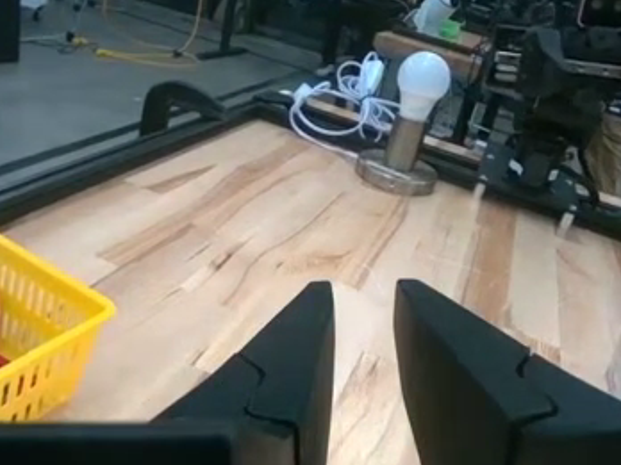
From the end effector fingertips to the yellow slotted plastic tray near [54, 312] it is 23.4 centimeters.
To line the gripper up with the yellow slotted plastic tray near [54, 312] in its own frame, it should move 14.4 centimeters to the left and 9.5 centimeters down.
